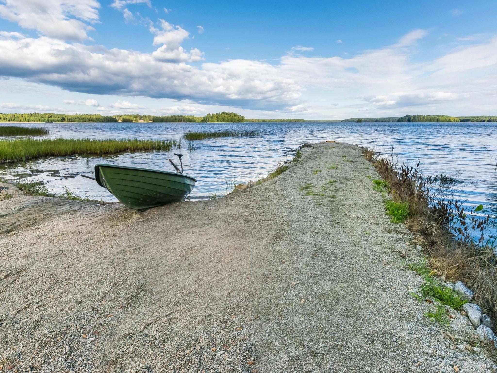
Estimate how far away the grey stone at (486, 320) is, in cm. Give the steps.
Edges: (480, 317), (493, 325)
Physical span ≈ 15.7 cm
Span in pixels = √((493 - 480)² + (325 - 317)²) = 15 px
Focal length ≈ 270 px
Distance = focal length · physical span / span in pixels = 270 · 15.7 / 15 = 282.6 cm
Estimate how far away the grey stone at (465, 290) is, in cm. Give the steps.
Edges: (455, 284), (471, 298)
Physical span ≈ 27.3 cm
Span in pixels = √((471 - 455)² + (298 - 284)²) = 21 px
Distance = focal length · physical span / span in pixels = 270 · 27.3 / 21 = 351.0 cm
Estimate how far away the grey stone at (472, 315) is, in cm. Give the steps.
Edges: (465, 303), (478, 326)
Physical span ≈ 29.2 cm
Span in pixels = √((478 - 465)² + (326 - 303)²) = 26 px
Distance = focal length · physical span / span in pixels = 270 · 29.2 / 26 = 303.2 cm
